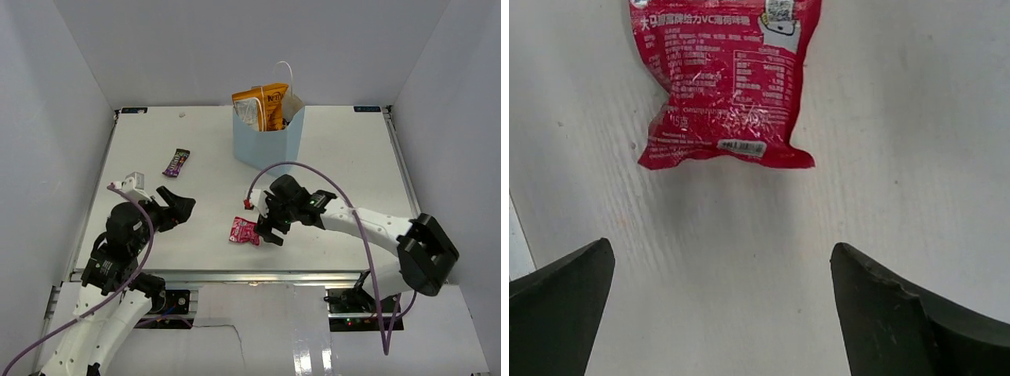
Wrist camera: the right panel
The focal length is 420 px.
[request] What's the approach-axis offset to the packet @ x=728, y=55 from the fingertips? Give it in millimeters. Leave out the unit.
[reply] 84
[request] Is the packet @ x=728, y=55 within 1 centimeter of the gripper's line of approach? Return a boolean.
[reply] false
